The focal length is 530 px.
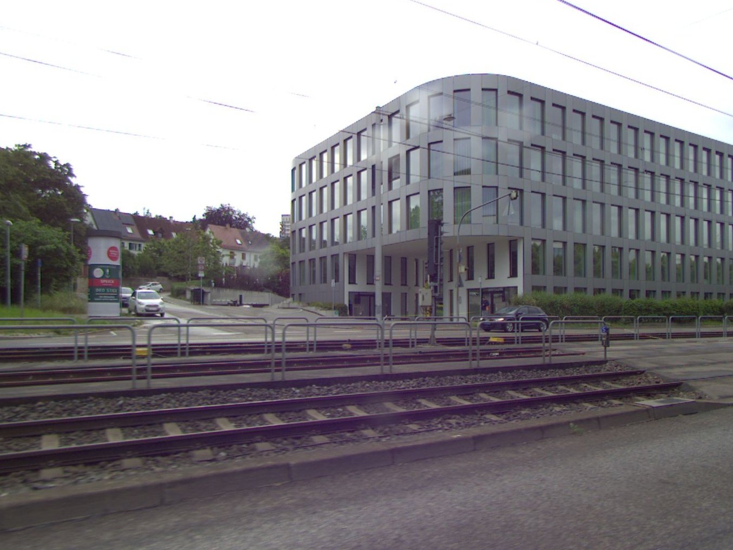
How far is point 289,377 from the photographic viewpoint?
8687 mm

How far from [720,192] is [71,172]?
64.4m

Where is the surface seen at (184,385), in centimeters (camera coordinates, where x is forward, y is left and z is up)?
(777, 272, -159)

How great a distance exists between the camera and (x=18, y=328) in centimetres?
1901

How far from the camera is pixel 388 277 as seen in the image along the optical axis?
54599 mm

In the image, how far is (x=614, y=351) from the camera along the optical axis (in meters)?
14.0

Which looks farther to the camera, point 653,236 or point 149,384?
point 653,236

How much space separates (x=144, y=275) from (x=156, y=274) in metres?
2.20

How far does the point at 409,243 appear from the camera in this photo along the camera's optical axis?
46253 millimetres

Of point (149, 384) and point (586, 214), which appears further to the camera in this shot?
point (586, 214)

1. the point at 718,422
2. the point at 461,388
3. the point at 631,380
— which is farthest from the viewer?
the point at 631,380

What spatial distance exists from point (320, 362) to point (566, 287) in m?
37.3

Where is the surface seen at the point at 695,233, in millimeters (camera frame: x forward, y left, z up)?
(55063, -32749, 3901)

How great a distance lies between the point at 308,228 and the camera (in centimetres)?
5805

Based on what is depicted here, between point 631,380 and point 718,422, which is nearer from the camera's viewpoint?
point 718,422

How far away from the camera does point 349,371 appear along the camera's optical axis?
927 centimetres

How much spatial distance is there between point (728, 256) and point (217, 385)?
212 ft

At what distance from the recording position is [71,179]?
51.9 metres

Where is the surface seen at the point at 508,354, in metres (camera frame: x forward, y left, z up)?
(13.28, -3.49, -1.88)

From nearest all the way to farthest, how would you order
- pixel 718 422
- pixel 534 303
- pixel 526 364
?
1. pixel 718 422
2. pixel 526 364
3. pixel 534 303

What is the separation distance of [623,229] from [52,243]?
44.6 metres

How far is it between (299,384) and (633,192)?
49.2m

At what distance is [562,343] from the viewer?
16.8m
